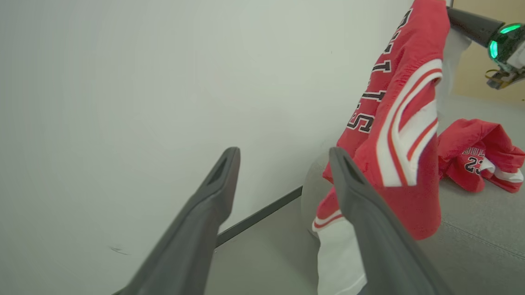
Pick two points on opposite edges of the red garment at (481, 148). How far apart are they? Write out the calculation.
Real span ≈ 13.8 cm
Edge pixels: (480, 191), (482, 121)
Apparent span = √((482 − 480)² + (191 − 121)²) = 70 px
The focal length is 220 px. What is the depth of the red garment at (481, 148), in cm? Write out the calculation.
Distance = focal length × real span / apparent span = 220 × 13.8 / 70 = 43.4 cm
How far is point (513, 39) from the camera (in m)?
0.205
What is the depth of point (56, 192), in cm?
48.5
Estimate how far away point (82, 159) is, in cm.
50.3
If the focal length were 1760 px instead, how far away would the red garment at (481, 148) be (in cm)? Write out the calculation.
Distance = focal length × real span / apparent span = 1760 × 13.8 / 70 = 347.0 cm
